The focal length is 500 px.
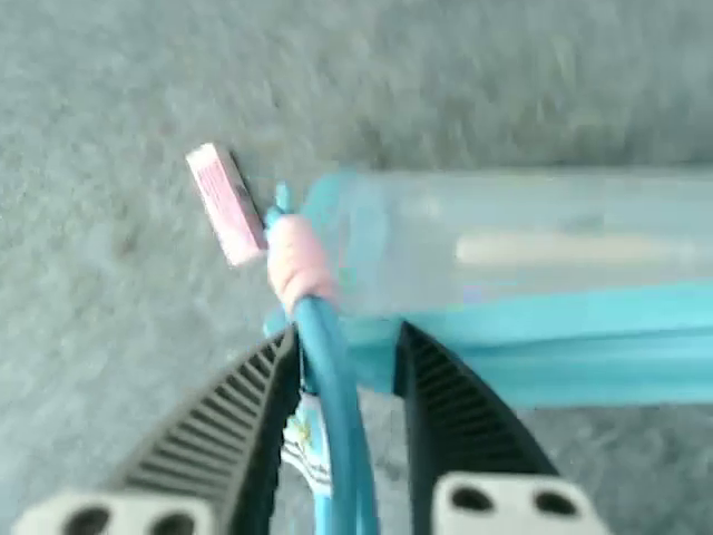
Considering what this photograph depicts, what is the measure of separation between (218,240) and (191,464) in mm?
154

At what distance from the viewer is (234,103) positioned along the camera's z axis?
221 mm

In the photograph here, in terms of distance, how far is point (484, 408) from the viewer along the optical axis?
0.10 metres

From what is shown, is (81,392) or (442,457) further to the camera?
(81,392)

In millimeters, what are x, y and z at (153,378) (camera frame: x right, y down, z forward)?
(-96, 51, 241)

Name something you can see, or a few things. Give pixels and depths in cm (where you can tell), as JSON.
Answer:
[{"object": "pouch", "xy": [534, 256]}, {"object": "pink bead", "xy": [294, 261]}, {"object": "pale pen-like stick", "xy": [568, 247]}, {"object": "small pink block", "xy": [226, 204], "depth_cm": 21.8}, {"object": "teal cord", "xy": [333, 389]}]

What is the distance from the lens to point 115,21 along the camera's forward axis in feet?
0.76

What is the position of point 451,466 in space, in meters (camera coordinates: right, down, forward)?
(0.016, 0.032, 0.083)

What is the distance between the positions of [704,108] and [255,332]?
0.642 ft

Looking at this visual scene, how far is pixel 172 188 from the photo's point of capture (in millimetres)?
231

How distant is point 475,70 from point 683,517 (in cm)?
19.0

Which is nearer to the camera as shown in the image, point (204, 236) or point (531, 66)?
point (531, 66)

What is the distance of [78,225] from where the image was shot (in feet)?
0.80

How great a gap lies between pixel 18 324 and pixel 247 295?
129 mm

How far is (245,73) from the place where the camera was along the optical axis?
0.718 feet

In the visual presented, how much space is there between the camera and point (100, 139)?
0.24 meters

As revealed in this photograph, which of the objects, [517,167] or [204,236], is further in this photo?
[204,236]

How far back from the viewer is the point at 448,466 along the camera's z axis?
8.4cm
